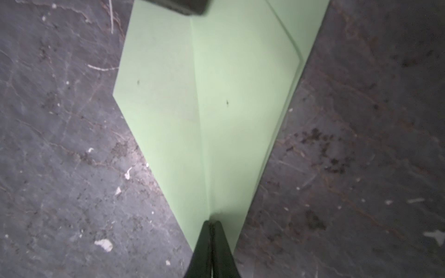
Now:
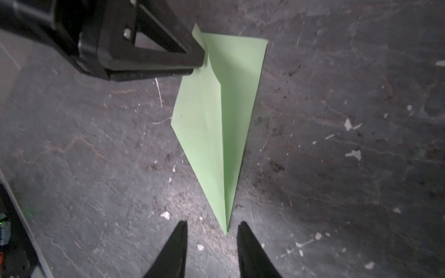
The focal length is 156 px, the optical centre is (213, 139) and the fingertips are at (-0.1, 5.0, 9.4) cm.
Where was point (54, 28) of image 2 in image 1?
out of view
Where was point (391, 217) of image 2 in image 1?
out of view
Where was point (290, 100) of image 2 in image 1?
[383, 117]
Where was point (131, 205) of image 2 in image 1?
[35, 213]
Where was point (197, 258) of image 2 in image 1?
out of view
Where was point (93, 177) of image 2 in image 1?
out of view
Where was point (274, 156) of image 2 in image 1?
[317, 205]
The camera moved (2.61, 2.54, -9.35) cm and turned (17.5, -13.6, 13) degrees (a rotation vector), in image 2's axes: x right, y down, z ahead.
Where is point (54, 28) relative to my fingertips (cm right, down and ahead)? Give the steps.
Same point in image 1: out of view, so can't triangulate
Depth ≈ 7.8 cm
Right of the camera ≈ -8.0 cm
Down from the camera ≈ -5.2 cm
From the fingertips = (right, down, depth) − fingertips = (-8.0, -5.2, 7.8) − (-0.1, 5.0, 9.4) = (-7.9, -10.2, -1.6) cm
Between the fingers? no
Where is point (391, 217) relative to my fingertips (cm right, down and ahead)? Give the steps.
Same point in image 1: out of view, so can't triangulate
Depth ≈ 12.0 cm
Right of the camera ≈ 13.8 cm
Down from the camera ≈ 5.6 cm
From the fingertips = (right, down, depth) − fingertips = (13.8, 5.6, 12.0) − (-0.1, 5.0, 9.4) = (13.9, 0.6, 2.6) cm
Between the fingers? no
